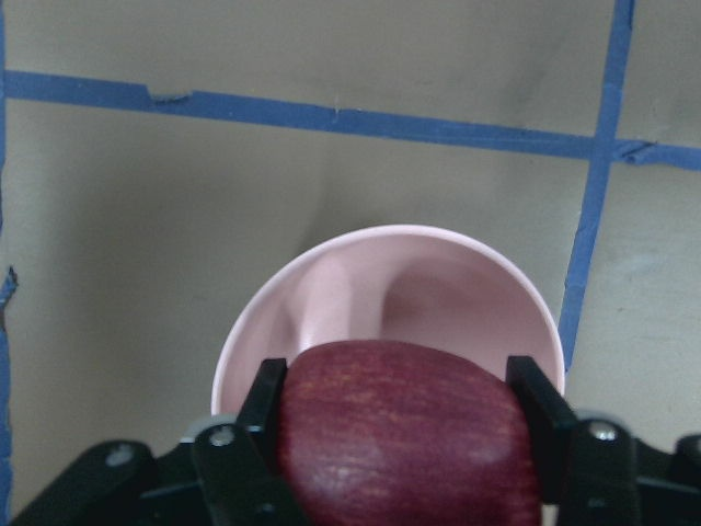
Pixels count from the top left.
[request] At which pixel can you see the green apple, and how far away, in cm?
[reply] I can't find the green apple in this picture.
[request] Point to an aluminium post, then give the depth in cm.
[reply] I'd need a view that shows the aluminium post, and this one doesn't.
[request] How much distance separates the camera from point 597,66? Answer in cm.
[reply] 21.6 centimetres
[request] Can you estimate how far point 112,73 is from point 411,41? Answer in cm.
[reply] 11.4 centimetres
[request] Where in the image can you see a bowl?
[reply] 330,296
